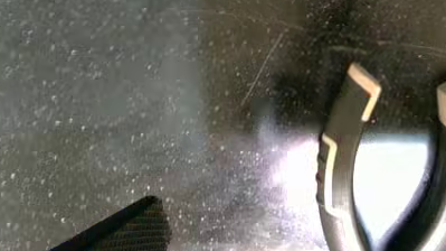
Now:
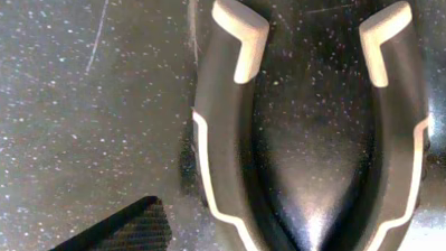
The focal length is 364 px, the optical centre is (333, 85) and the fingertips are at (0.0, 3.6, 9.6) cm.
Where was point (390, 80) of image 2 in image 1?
out of view
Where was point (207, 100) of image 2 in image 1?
[336, 130]
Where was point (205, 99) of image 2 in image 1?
[335, 129]
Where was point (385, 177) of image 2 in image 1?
out of view
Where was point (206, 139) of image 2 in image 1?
[333, 156]
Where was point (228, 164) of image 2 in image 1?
[345, 174]
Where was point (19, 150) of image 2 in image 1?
[180, 154]
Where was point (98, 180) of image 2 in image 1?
[231, 181]
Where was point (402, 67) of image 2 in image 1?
out of view
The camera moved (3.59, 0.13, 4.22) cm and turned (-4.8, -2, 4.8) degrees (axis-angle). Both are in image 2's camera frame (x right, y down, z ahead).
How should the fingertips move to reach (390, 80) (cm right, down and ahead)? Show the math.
Same point in image 1: out of view, so can't triangulate
Estimated depth ≈ 8.0 cm
Right of the camera = (x - centre x) × depth / focal length = (390 - 333) × 8.0 / 364 = 1.3 cm
Down from the camera = (y - centre y) × depth / focal length = (80 - 85) × 8.0 / 364 = -0.1 cm
From the fingertips = (right, down, depth) - fingertips = (1.3, -0.1, 8.0) - (0.0, 3.6, 9.6) = (1.3, -3.7, -1.6) cm
Between the fingers? no
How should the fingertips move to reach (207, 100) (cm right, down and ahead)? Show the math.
Same point in image 1: (336, 130)
Lens distortion: small
With the camera's turn undone = (336, 130) rotated by (4.8, 2, -4.8) degrees = (351, 98)
Parallax in x = 351 - 207 = 144 px
Pixels from centre = 351 - 333 = 18 px
Depth = (focal length × move right - pixels from centre × move ahead) / parallax = (364 × 3.59 - 18 × 4.22) / 144 = (1306.76 - 75.96) / 144 = 1230.8 / 144 = 8.5 cm
Right of the camera = (x - centre x) × depth / focal length = (207 - 333) × 8.5 / 364 = -2.9 cm
Down from the camera = (y - centre y) × depth / focal length = (100 - 85) × 8.5 / 364 = 0.4 cm
From the fingertips = (right, down, depth) - fingertips = (-2.9, 0.4, 8.5) - (0.0, 3.6, 9.6) = (-2.9, -3.2, -1.1) cm
Between the fingers? no
